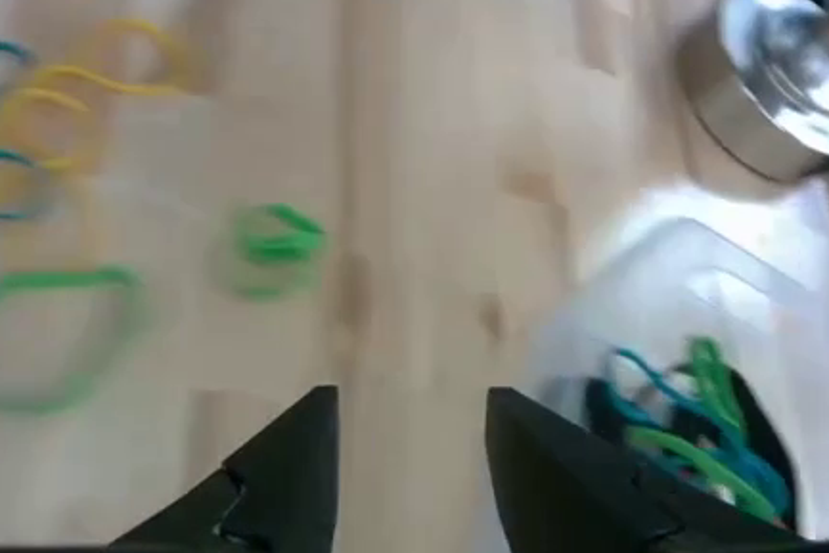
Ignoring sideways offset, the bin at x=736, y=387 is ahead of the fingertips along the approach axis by 150 millimeters.
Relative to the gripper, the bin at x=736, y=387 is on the right.
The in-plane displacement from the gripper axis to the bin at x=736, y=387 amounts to 152 millimeters right and 71 millimeters down.
